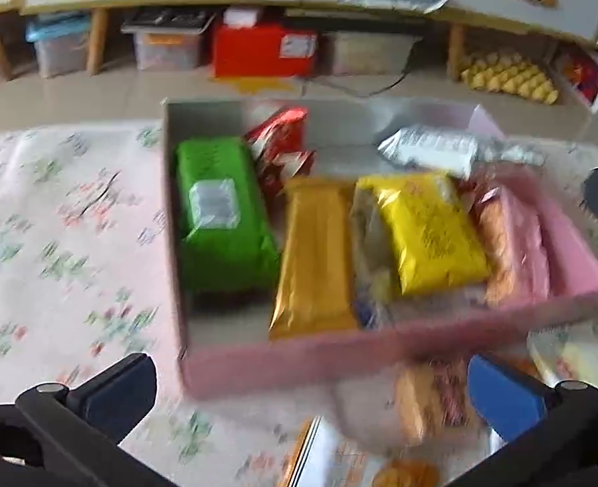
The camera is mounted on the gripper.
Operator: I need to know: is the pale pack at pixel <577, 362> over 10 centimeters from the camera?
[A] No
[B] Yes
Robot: B
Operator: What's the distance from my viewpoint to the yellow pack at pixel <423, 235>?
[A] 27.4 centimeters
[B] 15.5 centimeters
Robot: A
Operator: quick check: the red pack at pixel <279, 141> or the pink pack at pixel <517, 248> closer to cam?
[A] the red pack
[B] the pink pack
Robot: B
